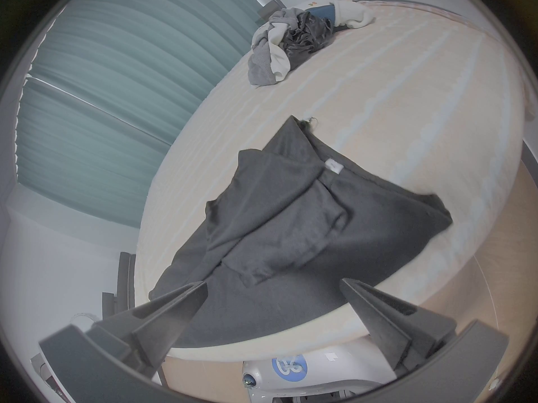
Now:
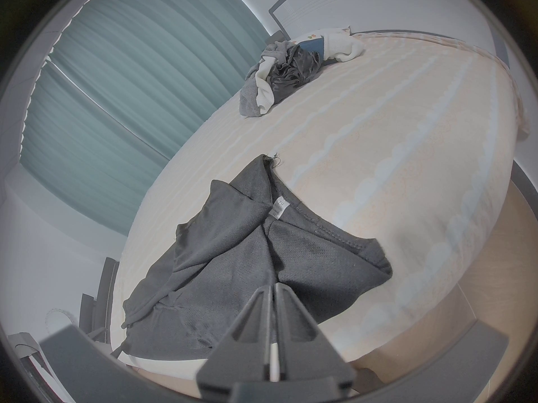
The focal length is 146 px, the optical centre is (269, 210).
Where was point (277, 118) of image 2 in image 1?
[298, 83]
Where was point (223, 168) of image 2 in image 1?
[246, 140]
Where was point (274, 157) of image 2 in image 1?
[310, 121]
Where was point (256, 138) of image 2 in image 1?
[279, 105]
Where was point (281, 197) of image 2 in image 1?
[330, 159]
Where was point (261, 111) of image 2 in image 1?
[277, 78]
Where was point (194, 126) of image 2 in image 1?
[193, 107]
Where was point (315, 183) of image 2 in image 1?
[364, 145]
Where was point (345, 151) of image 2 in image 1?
[388, 114]
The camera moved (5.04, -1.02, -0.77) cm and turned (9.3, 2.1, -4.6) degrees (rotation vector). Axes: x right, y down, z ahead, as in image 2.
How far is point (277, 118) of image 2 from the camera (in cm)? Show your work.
Same point in image 1: (298, 83)
Lens distortion: too large to triangulate
Estimated depth ≈ 27.6 cm
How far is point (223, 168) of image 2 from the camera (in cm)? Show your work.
Same point in image 1: (246, 140)
Lens distortion: too large to triangulate
Estimated depth ≈ 29.3 cm
